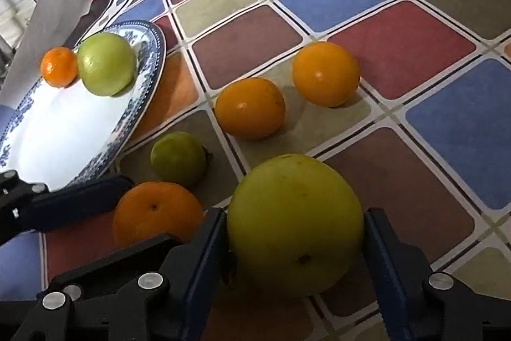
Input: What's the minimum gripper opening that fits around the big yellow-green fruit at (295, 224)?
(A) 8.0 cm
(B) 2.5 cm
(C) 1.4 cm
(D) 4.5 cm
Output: (D)
